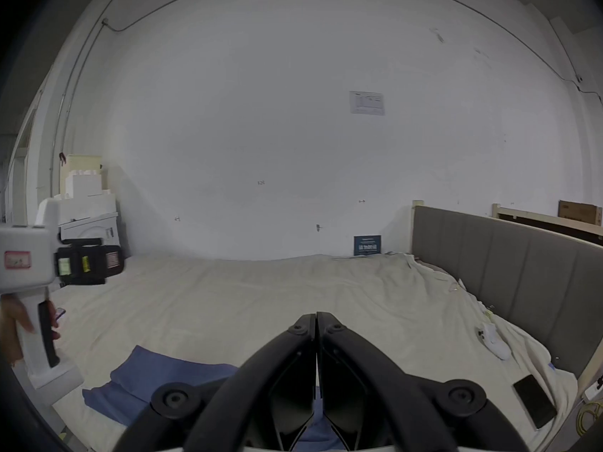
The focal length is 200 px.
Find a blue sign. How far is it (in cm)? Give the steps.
Pixel: (363, 245)
Opposite edges: (353, 246), (380, 244)
Span in pixels = √((380 - 353)² + (246 - 244)²) = 27 px
Real span ≈ 17.6 cm
Depth = focal length × real span / span in pixels = 200 × 17.6 / 27 = 130.4 cm
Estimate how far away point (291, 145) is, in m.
1.128
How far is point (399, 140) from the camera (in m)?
1.140
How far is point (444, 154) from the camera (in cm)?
115.9
